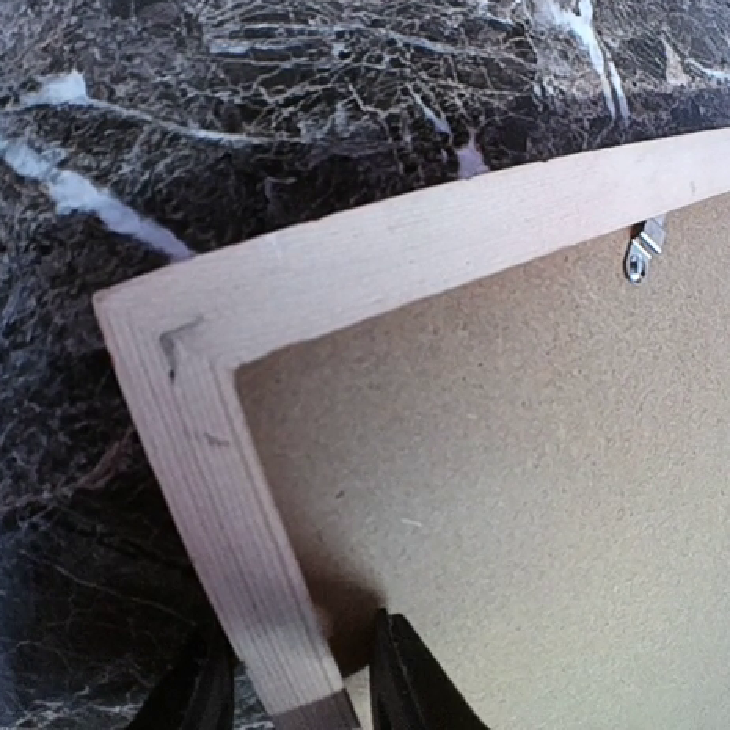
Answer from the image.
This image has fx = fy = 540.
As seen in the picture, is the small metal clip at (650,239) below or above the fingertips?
above
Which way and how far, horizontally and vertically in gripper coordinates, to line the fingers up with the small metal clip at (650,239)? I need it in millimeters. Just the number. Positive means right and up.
[82, 69]
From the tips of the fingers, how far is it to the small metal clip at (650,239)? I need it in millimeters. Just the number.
117
